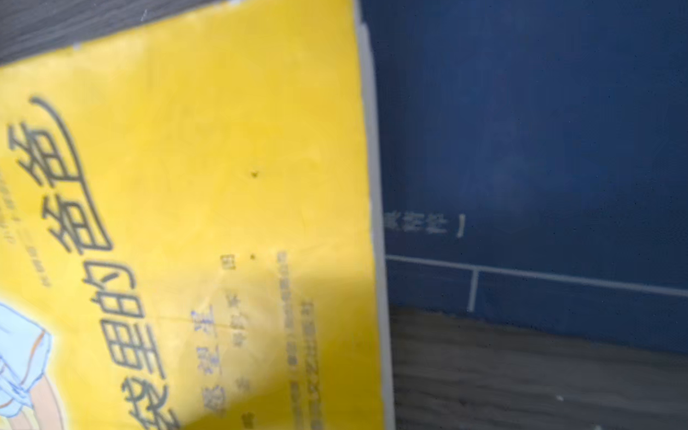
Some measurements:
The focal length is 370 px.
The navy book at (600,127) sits 8.2 cm from the camera.
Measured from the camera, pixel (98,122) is 7.0 cm away.
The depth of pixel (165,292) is 7.5 cm.
